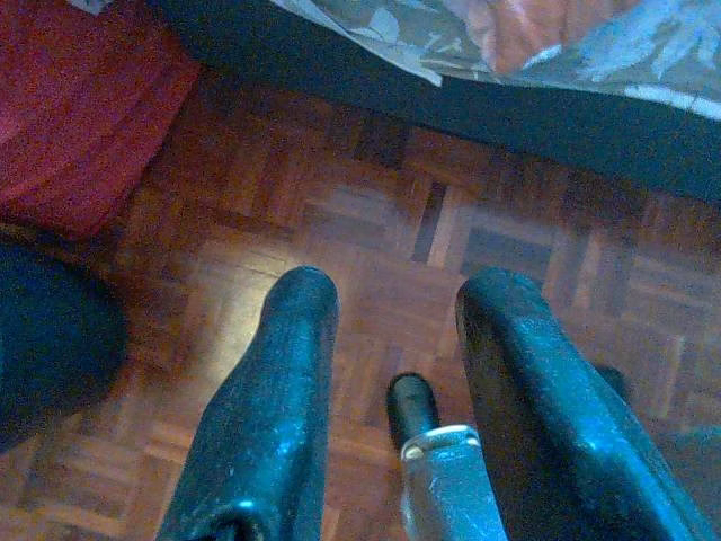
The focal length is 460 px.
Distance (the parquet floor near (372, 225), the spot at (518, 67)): 347 mm.
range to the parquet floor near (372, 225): 680 mm.
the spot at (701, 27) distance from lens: 316 mm.
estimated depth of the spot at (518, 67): 367 mm.
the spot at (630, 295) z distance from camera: 676 mm.
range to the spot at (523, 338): 71 mm.
